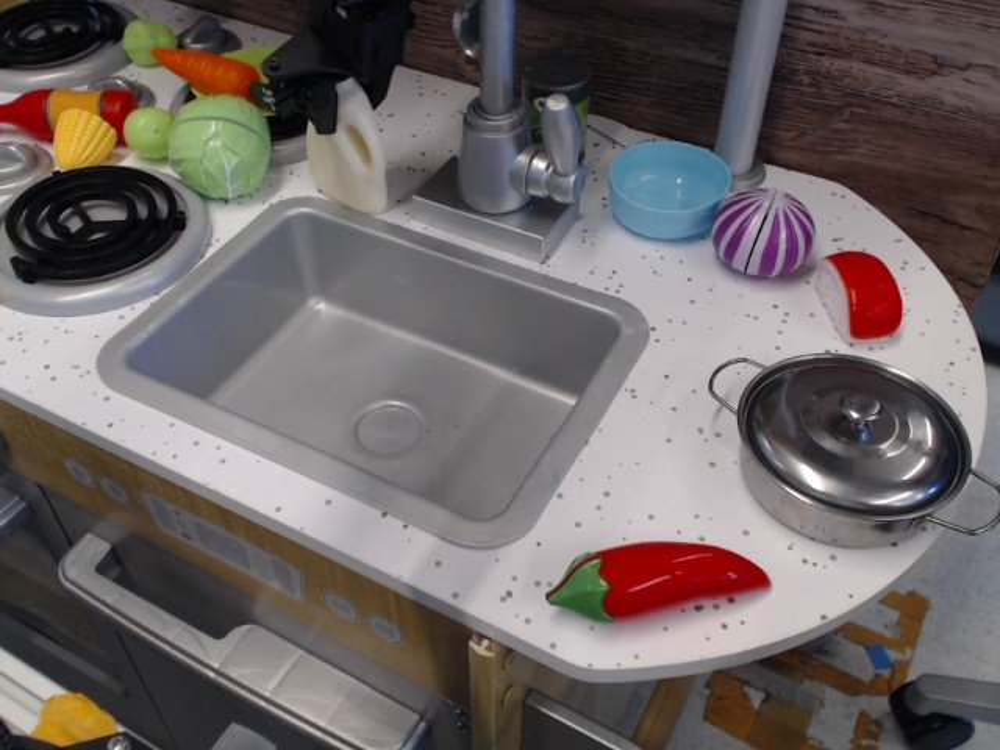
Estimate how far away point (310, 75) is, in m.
0.504
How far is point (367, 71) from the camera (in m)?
0.487
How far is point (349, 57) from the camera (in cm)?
48.9
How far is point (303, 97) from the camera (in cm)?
51.7
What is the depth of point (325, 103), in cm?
52.1
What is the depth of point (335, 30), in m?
0.483
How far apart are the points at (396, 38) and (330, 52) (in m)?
0.038
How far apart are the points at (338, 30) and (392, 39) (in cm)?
2.8
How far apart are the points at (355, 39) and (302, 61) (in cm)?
3.4
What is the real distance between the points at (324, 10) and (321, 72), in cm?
3.7
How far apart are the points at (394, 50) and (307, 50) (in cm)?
4.6
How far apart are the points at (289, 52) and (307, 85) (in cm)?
2.0
